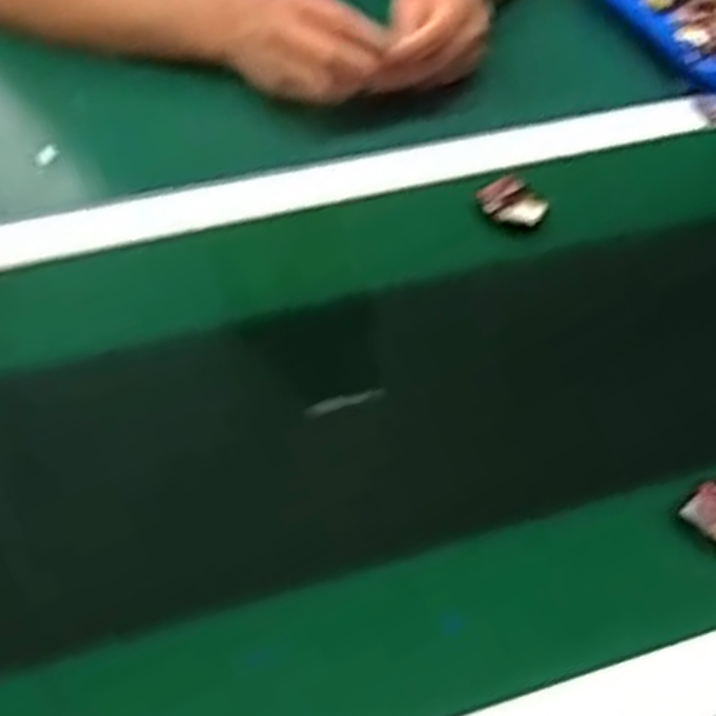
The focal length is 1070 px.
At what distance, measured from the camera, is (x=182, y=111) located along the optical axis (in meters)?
0.94

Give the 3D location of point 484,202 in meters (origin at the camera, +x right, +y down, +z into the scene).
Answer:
(0.089, -0.105, 0.739)

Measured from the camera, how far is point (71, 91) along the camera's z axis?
0.95m

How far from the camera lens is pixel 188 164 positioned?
0.96 m

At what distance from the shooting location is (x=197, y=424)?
0.94 m

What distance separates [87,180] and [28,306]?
0.29 metres

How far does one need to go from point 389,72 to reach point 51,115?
1.044 ft

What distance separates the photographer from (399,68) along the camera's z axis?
81.0 centimetres

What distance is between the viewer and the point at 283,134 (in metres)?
0.93

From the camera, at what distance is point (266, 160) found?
3.078 feet

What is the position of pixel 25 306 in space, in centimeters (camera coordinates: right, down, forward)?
(-20.7, -3.0, 70.9)

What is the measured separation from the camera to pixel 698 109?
0.82 metres

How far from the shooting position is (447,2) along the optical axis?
0.82 meters

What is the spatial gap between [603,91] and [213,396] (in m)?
0.41

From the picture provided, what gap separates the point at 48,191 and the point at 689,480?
64.7 cm

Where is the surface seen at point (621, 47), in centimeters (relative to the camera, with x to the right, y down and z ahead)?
(21.9, -25.4, 89.0)
